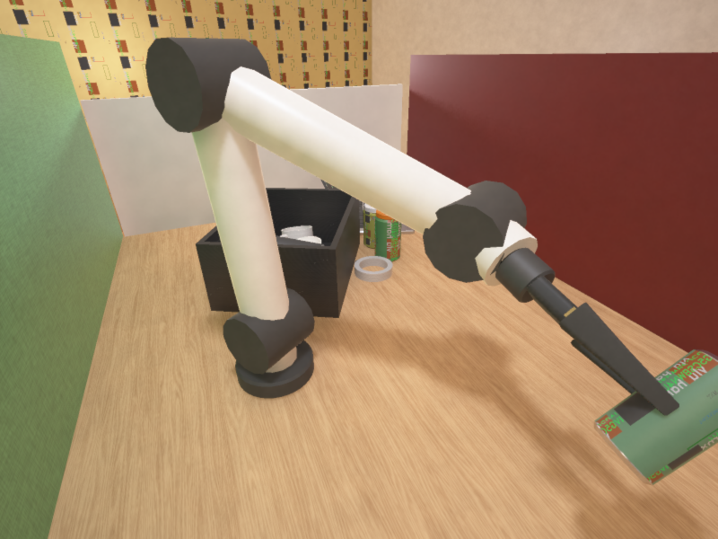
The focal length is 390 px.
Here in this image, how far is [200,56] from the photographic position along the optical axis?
45.7 centimetres

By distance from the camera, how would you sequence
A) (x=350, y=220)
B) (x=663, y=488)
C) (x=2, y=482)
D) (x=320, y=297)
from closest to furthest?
(x=2, y=482) → (x=663, y=488) → (x=320, y=297) → (x=350, y=220)

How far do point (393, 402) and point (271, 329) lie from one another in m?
0.239

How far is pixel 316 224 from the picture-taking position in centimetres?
120.1

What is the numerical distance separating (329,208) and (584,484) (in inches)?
34.81

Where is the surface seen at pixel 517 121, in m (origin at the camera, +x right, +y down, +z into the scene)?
(0.414, -0.386, 1.032)

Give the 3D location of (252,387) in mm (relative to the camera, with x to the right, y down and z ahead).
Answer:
(-180, 199, 667)

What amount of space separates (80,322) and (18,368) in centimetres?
26.9

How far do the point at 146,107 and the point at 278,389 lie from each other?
107.2 cm

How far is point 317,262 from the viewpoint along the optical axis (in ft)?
2.684

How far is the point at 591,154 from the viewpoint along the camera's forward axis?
86.0 centimetres

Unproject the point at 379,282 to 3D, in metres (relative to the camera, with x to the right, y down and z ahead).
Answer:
(0.052, 0.033, 1.013)

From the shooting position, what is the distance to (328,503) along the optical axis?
517 mm

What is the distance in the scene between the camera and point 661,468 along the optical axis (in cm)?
34.5

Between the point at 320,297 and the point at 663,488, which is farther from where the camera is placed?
the point at 320,297

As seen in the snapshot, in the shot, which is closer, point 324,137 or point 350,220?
point 324,137

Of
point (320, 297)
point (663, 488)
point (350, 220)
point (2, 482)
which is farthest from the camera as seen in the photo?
point (350, 220)

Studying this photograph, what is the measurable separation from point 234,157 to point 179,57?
12.7 cm

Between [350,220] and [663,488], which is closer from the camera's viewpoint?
[663,488]

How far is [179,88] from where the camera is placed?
47.5cm

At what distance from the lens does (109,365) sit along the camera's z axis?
2.485ft

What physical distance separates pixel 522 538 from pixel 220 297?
2.325ft

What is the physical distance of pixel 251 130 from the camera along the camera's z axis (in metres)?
0.502
